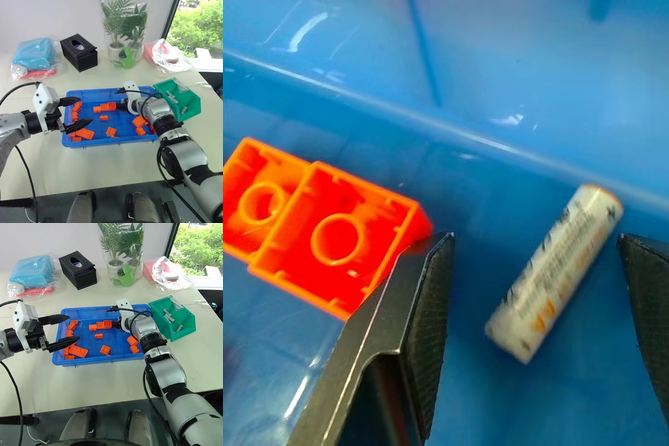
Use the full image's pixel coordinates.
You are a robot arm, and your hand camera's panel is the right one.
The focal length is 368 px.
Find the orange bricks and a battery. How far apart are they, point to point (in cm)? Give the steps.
Orange bricks: pixel (309, 224), depth ≈ 10.3 cm
Battery: pixel (555, 271), depth ≈ 9.5 cm
Gap across the image ≈ 6.8 cm
Depth gap = 10.3 - 9.5 = 0.8 cm
Total distance = √(gap across the image² + depth gap²) = √(6.8² + 0.8²) = 6.8 cm
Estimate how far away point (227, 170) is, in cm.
10.5
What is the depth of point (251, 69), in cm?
14.0
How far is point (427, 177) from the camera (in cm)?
11.5
